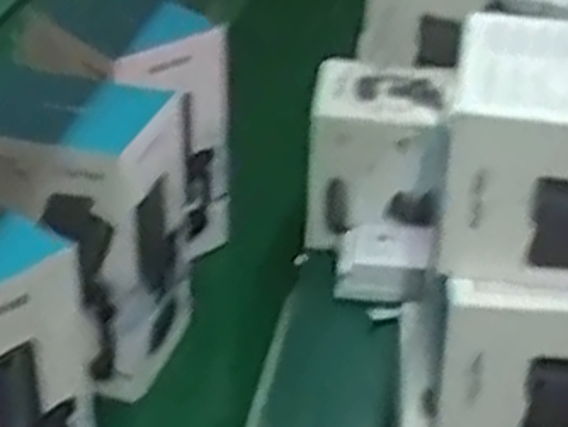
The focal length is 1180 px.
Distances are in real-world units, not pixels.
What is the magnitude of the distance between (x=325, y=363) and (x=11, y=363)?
13.19 inches

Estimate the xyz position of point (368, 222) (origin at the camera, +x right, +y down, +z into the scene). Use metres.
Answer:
(0.079, 0.008, 1.109)

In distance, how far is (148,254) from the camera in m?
0.945

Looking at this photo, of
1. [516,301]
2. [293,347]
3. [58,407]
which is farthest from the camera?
[293,347]

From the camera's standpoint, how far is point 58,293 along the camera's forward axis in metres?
0.767

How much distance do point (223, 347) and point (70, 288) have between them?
0.351m

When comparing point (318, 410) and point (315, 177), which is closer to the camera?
point (318, 410)

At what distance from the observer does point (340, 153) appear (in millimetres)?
1089

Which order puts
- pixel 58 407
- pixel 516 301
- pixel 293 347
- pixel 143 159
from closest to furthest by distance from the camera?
pixel 516 301
pixel 58 407
pixel 143 159
pixel 293 347

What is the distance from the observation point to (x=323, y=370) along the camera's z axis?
3.333 feet

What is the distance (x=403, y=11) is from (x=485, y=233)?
18.68 inches

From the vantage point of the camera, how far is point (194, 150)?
1.090 m

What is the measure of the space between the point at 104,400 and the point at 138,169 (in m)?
0.206

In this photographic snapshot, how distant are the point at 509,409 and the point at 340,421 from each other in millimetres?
217

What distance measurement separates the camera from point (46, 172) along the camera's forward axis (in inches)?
34.39

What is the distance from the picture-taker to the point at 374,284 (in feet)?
3.577

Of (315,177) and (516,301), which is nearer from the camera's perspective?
(516,301)

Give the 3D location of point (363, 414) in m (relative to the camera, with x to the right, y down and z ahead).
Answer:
(0.062, 0.158, 0.931)

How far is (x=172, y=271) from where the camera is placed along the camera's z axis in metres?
1.013

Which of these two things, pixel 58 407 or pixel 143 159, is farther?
pixel 143 159

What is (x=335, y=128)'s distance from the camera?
1.074 metres

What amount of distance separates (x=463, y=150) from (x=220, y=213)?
487 mm

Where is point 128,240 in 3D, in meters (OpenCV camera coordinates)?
(-0.120, 0.021, 0.916)
